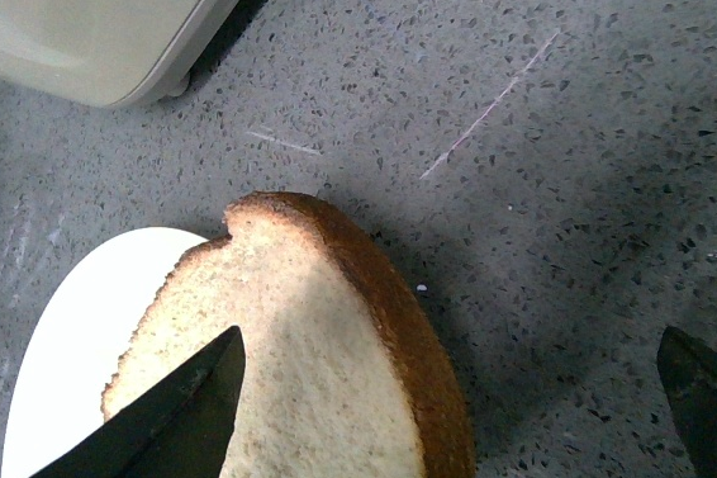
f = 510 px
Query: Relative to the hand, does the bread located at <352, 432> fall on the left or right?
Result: left
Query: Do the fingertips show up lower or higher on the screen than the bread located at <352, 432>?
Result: higher
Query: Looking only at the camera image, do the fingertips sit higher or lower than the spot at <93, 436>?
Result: higher
